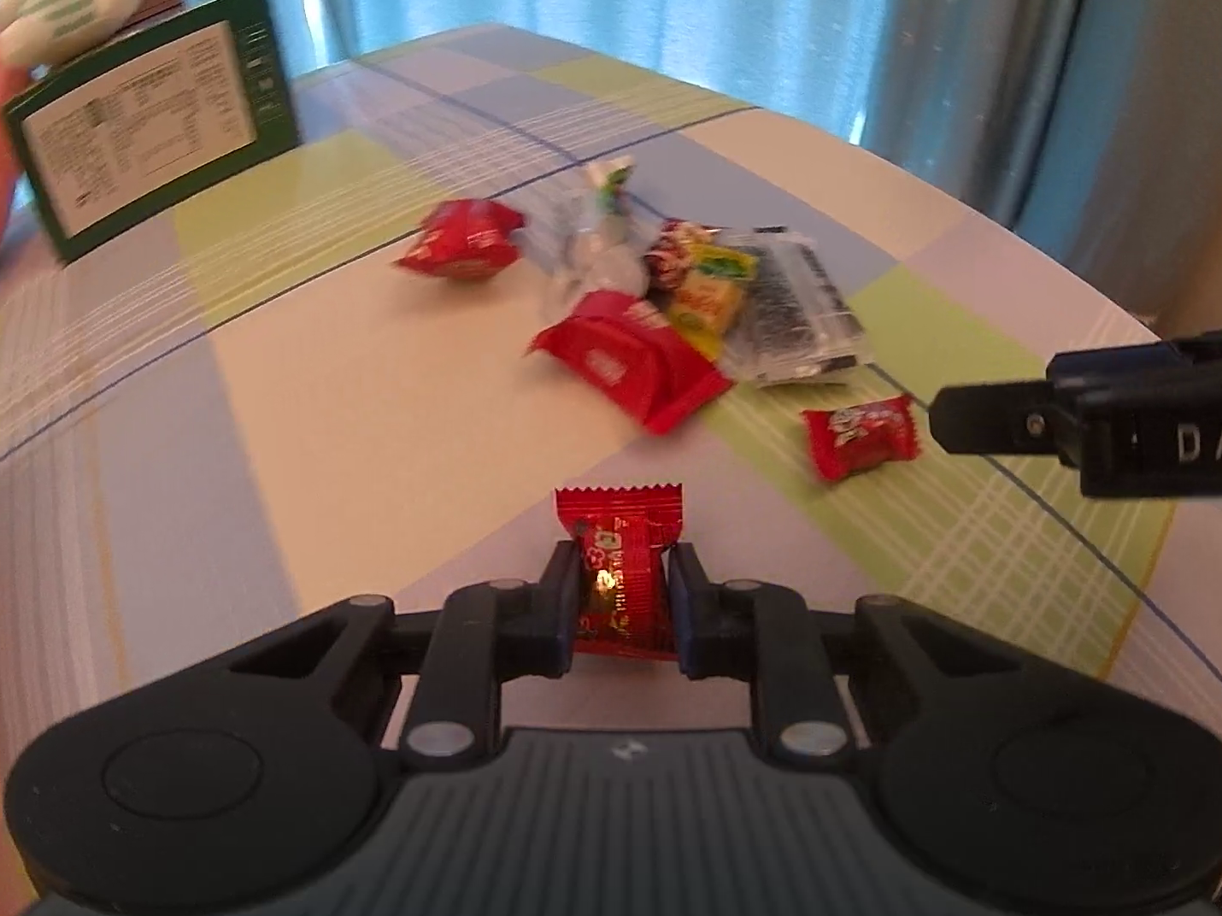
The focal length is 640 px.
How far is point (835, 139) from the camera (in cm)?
39.4
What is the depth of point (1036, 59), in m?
0.875
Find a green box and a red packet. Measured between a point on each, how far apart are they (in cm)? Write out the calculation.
Green box: pixel (143, 121), depth: about 29.7 cm
Red packet: pixel (856, 437), depth: about 19.6 cm
Difference across the image: about 43.6 cm
Depth difference = 29.7 - 19.6 = 10.1 cm
Distance = sqrt(difference across the image^2 + depth difference^2) = sqrt(43.6^2 + 10.1^2) = 44.8 cm
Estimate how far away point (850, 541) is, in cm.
18.8
